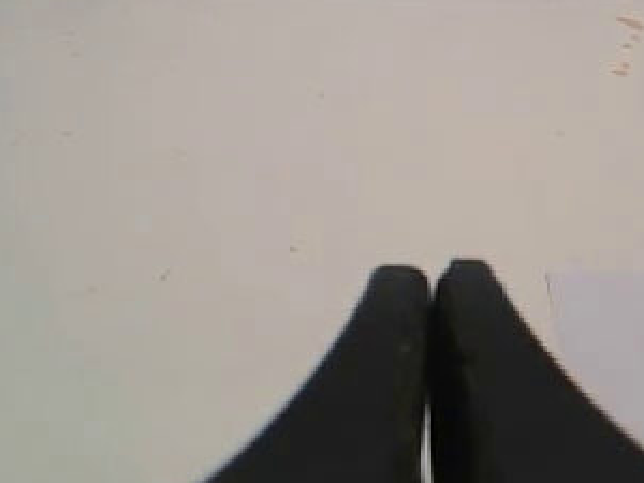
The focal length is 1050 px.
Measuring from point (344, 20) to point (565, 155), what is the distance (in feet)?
0.682

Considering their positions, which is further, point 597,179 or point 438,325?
point 597,179

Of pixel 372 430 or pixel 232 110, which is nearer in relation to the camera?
pixel 372 430

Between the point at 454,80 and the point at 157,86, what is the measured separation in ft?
0.549

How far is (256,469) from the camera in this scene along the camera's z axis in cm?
7.7

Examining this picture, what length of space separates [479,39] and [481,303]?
0.547 m

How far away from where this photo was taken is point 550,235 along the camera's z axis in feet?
1.523

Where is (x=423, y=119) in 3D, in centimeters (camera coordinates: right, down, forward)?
(5.4, -6.4, 55.5)

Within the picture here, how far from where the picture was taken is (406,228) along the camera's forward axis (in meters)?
0.476

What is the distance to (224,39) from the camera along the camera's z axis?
2.133ft

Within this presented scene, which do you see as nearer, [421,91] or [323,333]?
[323,333]

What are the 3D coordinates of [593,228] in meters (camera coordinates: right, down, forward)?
(0.121, -0.005, 0.466)

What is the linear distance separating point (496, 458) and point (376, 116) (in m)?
0.489

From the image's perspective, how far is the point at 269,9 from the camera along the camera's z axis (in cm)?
68.3

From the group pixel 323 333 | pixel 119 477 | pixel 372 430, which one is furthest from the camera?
pixel 323 333

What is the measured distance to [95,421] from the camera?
1.307 feet

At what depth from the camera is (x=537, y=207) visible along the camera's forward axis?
48.3cm

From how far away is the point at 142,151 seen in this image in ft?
1.792

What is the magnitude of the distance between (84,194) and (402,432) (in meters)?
0.452

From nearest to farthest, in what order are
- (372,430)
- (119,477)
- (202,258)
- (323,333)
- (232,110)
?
(372,430)
(119,477)
(323,333)
(202,258)
(232,110)

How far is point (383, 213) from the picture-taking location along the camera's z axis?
1.596 feet

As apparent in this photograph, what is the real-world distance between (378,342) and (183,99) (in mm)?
506

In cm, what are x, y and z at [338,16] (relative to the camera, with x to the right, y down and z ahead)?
(0.9, -14.4, 66.8)
